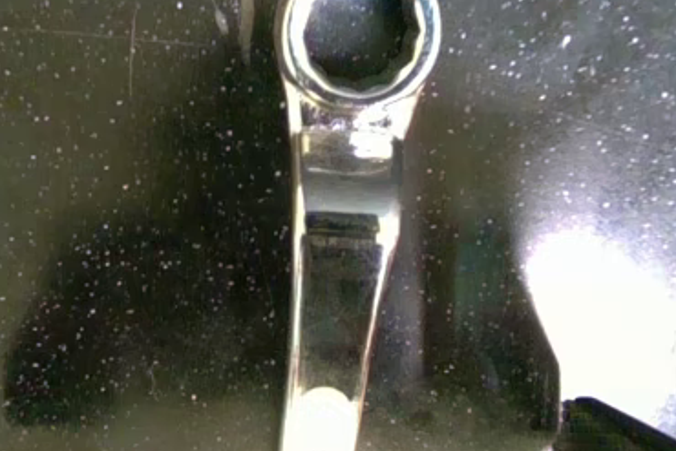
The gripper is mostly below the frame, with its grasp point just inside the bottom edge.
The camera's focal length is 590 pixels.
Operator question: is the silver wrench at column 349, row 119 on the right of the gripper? yes
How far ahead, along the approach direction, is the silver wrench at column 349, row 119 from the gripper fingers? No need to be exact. 1 cm
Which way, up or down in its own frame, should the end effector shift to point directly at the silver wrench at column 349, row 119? up
